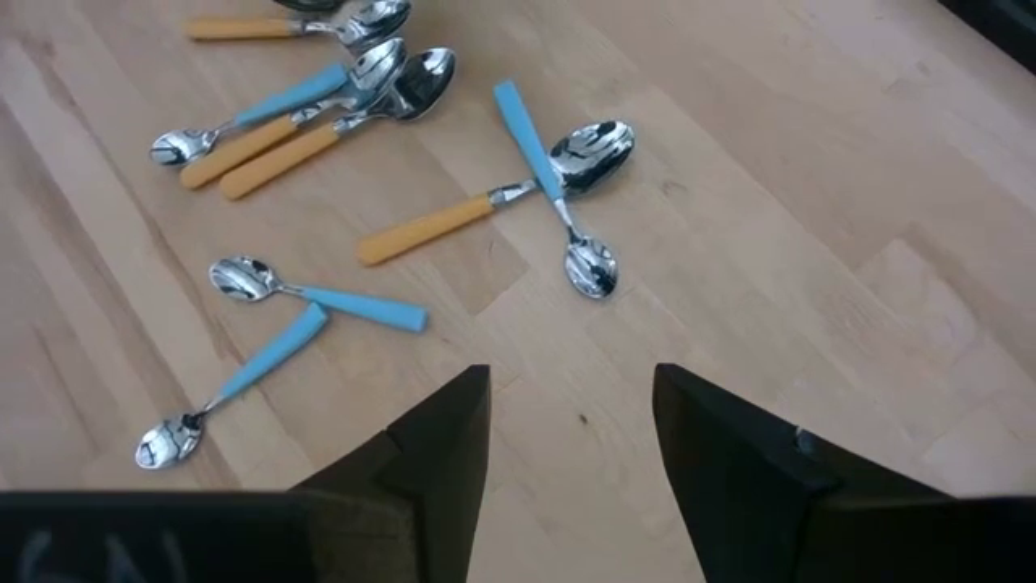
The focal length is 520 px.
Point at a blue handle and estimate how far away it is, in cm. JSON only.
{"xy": [390, 313], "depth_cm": 33.0}
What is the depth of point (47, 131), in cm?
40.8
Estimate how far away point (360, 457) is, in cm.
6.5
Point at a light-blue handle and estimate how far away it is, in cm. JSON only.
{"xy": [308, 324], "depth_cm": 33.7}
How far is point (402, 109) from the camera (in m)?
0.351
